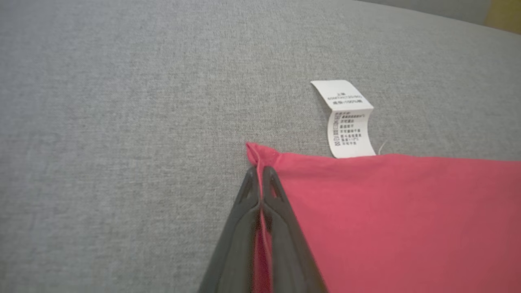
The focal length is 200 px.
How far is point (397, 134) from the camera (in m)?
0.120
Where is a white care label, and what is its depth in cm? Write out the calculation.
Position in the image: (348, 137)
Endpoints: (328, 122), (372, 109)
Size in pixels = sqrt((372 - 328)^2 + (122 - 109)^2) = 46 px
Physical size: about 2.7 cm
Distance from the camera = focal length * physical size / size in pixels = 200 * 2.7 / 46 = 11.7 cm
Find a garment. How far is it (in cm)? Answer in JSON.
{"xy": [409, 219], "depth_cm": 10.0}
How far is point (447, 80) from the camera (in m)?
0.147
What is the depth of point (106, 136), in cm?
10.0
